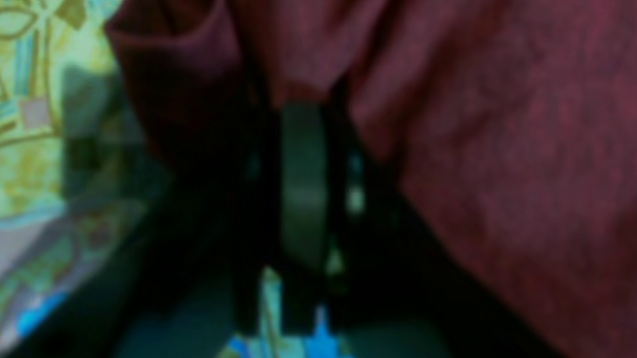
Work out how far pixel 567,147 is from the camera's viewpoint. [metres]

0.124 metres

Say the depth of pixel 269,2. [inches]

4.6 inches

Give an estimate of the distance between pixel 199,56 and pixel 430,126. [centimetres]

5.3 centimetres

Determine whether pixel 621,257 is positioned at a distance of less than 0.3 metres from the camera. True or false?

true

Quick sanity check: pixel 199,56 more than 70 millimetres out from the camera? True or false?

true

